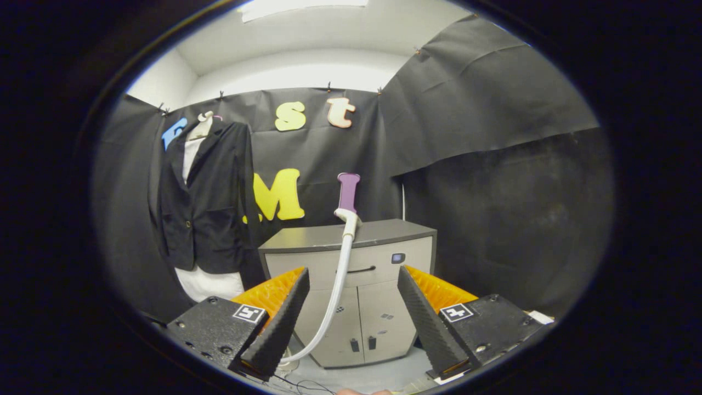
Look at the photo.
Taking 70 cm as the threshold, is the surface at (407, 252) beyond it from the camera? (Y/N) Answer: N
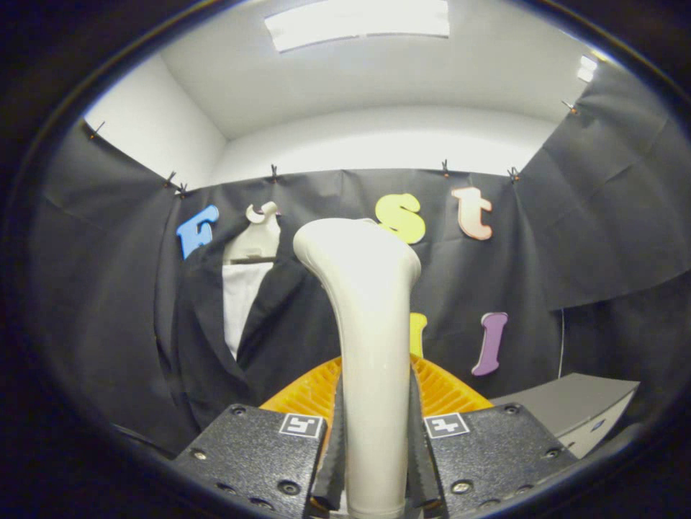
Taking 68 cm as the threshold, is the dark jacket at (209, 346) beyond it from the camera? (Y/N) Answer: N
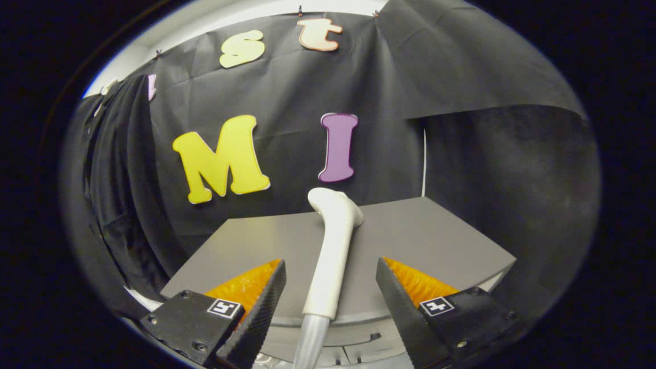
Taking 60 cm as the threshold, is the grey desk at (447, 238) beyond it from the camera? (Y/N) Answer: N
